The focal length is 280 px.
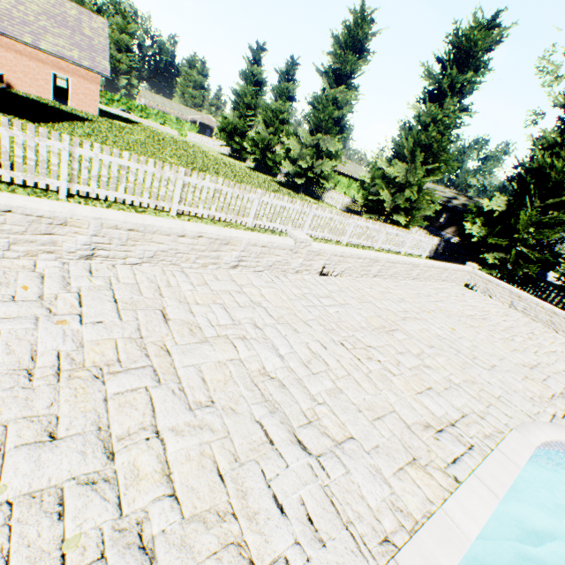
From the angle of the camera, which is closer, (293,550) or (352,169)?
(293,550)

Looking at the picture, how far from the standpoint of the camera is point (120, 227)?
4.31 meters

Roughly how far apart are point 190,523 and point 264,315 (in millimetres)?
3014

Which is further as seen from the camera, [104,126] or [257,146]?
[257,146]

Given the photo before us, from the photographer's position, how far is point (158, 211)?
25.1ft

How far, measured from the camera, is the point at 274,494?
2311mm

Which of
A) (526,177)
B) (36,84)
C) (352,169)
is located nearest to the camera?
(526,177)

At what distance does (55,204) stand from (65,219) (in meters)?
0.22

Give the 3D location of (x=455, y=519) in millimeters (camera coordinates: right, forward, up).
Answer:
(1599, 2617, -2196)

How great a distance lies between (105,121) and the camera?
2320 centimetres

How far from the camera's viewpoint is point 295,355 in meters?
4.06

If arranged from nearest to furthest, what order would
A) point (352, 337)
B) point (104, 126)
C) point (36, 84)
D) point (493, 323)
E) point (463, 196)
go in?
point (352, 337), point (493, 323), point (104, 126), point (36, 84), point (463, 196)

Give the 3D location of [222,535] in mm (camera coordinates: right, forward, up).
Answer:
(-414, 1965, -1759)

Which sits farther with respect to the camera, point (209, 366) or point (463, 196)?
point (463, 196)

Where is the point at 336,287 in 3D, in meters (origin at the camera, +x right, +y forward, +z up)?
(1.37, 7.15, -0.12)

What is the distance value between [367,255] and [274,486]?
22.2 feet

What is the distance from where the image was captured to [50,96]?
23.0m

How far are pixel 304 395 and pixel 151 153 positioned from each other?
17.6m

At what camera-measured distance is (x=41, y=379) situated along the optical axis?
8.20ft

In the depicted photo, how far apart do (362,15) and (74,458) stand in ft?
91.4

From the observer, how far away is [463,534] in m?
2.52

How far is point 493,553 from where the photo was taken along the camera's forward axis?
16.7ft

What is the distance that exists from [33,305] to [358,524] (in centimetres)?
398
